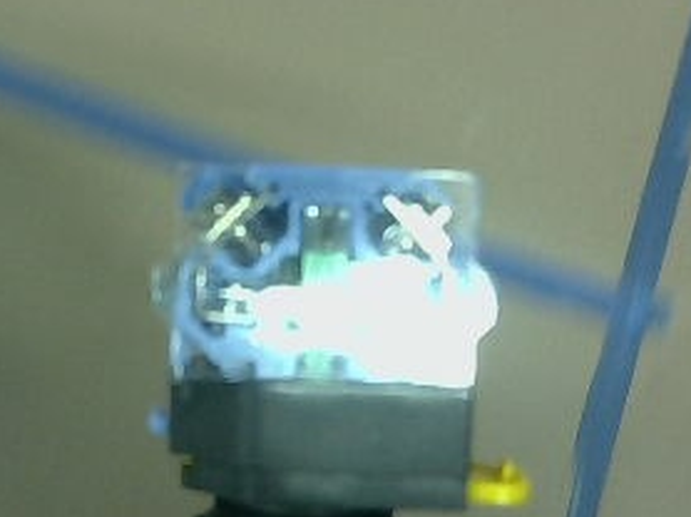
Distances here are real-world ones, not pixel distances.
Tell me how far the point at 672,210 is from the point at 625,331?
40mm

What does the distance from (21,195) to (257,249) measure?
0.21 m

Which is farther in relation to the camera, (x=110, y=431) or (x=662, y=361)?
(x=662, y=361)

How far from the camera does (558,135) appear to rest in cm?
34.7

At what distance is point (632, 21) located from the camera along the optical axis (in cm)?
36.1

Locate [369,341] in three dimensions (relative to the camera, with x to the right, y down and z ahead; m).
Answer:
(0.002, 0.009, 0.128)

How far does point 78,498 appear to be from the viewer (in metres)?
0.30

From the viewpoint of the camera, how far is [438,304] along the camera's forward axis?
0.422 feet

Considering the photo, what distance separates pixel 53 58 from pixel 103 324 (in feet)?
0.26

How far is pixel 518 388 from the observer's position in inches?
12.79

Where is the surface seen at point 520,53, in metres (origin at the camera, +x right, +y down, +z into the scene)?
(0.052, -0.061, 0.353)

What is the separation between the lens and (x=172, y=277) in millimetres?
128

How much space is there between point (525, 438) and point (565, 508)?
0.068 feet

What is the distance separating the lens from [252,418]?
126mm

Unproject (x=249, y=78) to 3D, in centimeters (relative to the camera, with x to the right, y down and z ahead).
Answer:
(-2.8, -5.3, 33.7)

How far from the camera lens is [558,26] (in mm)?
357

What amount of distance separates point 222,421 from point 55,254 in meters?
0.20

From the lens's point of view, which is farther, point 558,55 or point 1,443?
point 558,55

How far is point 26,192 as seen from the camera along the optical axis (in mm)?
316

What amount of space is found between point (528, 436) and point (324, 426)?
8.00 inches
